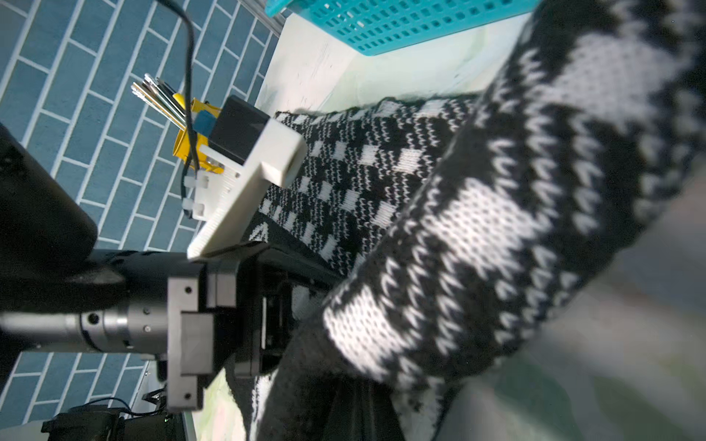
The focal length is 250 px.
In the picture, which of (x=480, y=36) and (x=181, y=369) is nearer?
(x=181, y=369)

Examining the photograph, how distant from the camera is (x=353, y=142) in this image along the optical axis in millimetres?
236

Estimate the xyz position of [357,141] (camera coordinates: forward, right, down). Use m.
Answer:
(0.233, 0.004, -0.073)

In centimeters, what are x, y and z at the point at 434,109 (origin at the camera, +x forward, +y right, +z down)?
(17.8, 5.8, -7.7)

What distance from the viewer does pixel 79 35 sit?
433mm

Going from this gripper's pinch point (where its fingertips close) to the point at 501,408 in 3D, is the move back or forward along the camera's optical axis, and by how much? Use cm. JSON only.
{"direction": "forward", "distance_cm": 2.3}

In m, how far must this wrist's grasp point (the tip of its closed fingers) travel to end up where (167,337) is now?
0.099

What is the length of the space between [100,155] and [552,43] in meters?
0.697

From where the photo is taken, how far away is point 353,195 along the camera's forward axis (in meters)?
0.216

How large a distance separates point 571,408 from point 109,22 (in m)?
0.759

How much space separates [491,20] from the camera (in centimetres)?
17.7

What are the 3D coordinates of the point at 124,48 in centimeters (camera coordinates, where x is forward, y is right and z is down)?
(46.7, -43.3, -31.1)

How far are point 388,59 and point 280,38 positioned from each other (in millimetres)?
455

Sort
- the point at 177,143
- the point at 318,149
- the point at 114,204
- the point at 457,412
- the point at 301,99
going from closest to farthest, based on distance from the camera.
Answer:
the point at 457,412 → the point at 318,149 → the point at 301,99 → the point at 177,143 → the point at 114,204

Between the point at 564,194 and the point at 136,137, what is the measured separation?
68.9cm

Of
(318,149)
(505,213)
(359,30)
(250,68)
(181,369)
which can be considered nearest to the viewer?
(505,213)

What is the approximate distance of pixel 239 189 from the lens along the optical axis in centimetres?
13.6

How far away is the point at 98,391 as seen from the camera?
0.569m

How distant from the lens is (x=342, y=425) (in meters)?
0.062

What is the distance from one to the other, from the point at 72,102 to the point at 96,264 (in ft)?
1.800

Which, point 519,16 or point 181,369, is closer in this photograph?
point 181,369

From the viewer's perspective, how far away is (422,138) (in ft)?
0.582

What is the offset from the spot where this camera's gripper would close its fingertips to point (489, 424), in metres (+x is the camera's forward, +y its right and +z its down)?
(0.025, 0.066, 0.040)

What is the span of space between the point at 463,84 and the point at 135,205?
660 millimetres

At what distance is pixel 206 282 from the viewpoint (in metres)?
0.111

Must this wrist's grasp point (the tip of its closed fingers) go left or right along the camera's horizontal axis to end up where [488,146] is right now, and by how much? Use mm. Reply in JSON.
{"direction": "right", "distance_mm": 36}

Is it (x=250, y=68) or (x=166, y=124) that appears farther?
(x=250, y=68)
